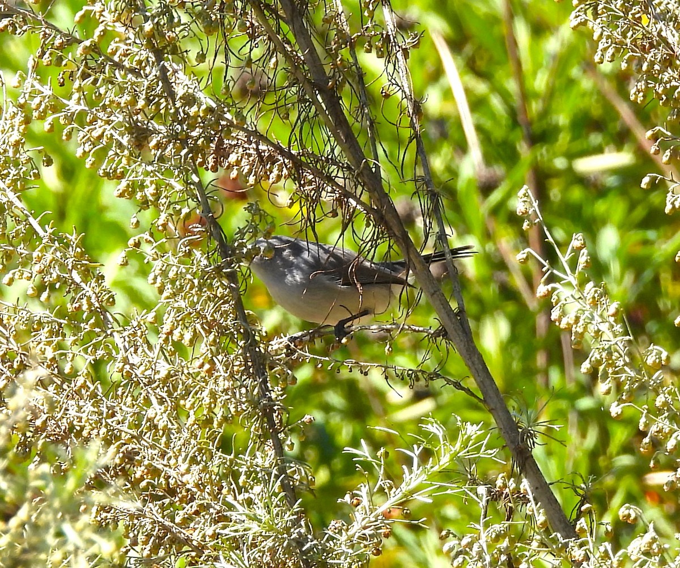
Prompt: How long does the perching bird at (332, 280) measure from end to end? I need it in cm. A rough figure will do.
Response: It's about 10 cm long.

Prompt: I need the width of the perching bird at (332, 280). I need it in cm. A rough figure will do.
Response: Approximately 4 cm.

